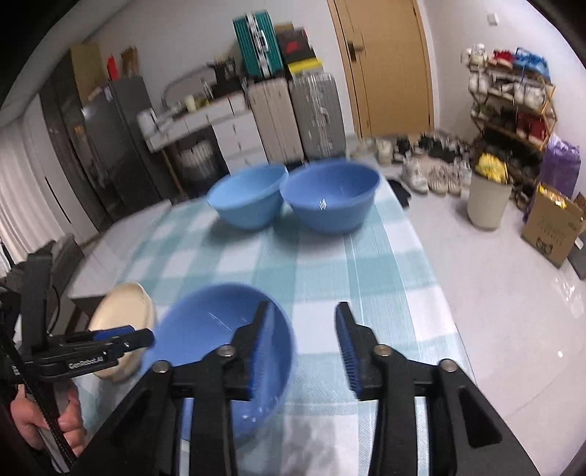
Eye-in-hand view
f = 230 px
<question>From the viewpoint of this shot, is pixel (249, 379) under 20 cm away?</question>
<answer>yes</answer>
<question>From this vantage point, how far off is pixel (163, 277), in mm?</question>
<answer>405 mm</answer>
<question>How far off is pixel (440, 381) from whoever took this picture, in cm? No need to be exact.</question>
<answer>6 cm</answer>
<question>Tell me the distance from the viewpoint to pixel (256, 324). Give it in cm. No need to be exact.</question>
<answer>10 cm</answer>
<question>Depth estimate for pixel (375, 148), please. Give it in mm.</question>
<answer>1635 mm</answer>
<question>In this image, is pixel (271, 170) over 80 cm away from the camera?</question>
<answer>no</answer>
